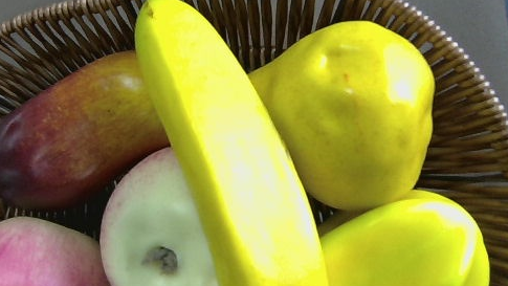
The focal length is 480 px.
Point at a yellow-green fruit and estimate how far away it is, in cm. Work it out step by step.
Position in the image: (347, 94)
Endpoints: (318, 30), (401, 195)
Size in pixels = √((401 − 318)² + (195 − 30)²) = 185 px
Real size ≈ 7.0 cm
Distance from the camera = focal length × real size / size in pixels = 480 × 7.0 / 185 = 18.2 cm
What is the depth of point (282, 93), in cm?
18.5
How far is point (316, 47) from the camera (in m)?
0.18
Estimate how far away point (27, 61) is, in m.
0.27
